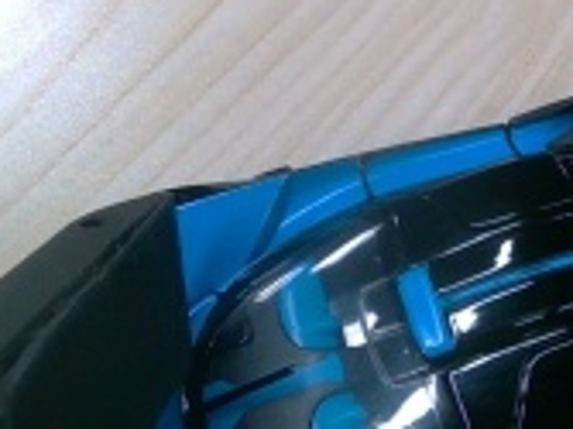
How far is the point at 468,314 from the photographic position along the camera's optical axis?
82mm

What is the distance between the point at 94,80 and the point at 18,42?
2.1 cm

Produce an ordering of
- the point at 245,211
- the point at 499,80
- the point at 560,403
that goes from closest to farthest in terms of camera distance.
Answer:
1. the point at 560,403
2. the point at 245,211
3. the point at 499,80

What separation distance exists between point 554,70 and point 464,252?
0.267 feet

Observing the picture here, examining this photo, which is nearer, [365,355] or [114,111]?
[365,355]

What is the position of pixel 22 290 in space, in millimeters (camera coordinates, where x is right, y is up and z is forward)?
(-24, -7, 74)

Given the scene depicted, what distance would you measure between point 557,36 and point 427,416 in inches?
4.18

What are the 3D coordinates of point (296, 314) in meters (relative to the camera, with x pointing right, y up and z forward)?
(0.002, -0.012, 0.089)

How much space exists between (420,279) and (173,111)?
3.36 inches

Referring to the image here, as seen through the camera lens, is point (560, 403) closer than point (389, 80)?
Yes

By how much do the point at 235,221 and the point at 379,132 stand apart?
0.06m

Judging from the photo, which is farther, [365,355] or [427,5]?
[427,5]

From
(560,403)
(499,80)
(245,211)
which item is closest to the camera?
(560,403)

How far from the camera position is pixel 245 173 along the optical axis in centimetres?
14.6

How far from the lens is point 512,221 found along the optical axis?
0.09 metres

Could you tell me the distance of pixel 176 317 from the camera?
91mm

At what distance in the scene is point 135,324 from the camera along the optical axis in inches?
3.23

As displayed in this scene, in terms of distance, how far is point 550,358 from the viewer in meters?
0.08

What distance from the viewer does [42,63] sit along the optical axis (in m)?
0.17

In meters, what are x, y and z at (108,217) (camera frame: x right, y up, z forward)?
(-0.019, 0.000, 0.088)

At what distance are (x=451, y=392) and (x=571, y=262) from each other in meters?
0.02

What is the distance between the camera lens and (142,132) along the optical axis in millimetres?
155

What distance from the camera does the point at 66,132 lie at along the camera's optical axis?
15.7 centimetres
